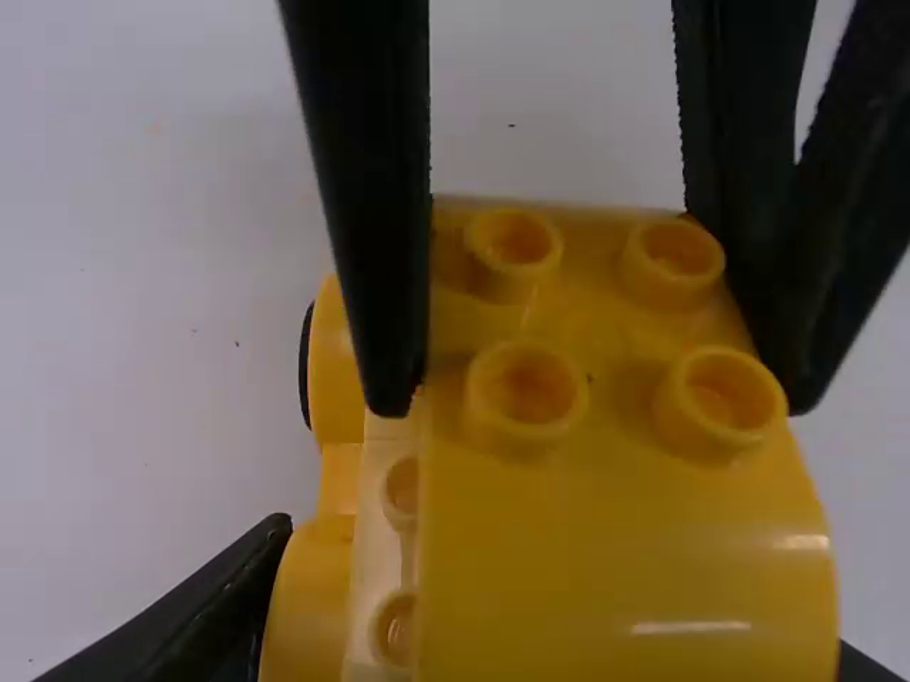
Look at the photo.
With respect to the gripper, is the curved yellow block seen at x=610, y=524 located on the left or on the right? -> Right
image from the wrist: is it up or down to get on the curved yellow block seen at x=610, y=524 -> Up
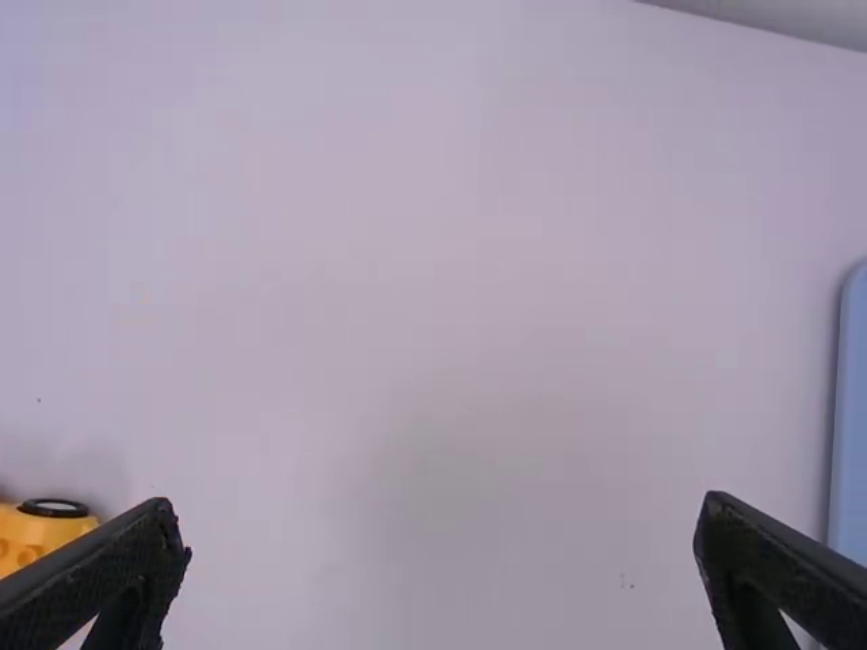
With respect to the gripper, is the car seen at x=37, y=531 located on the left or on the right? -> Left
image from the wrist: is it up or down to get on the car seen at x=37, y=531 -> Down
